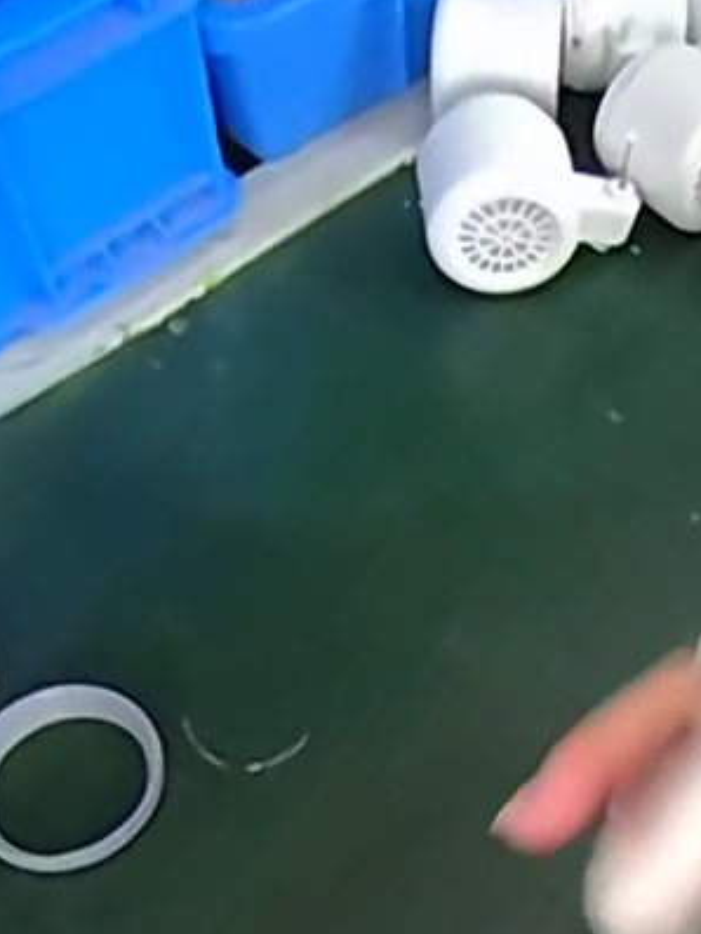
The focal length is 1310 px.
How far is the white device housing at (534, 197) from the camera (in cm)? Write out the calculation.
Endpoints: (419, 201), (640, 201)
Physical size ≈ 8.6 cm
Size in the image = 640 - 419 = 221 px
Distance from the camera = focal length * physical size / size in the image = 1310 * 8.6 / 221 = 51.0 cm
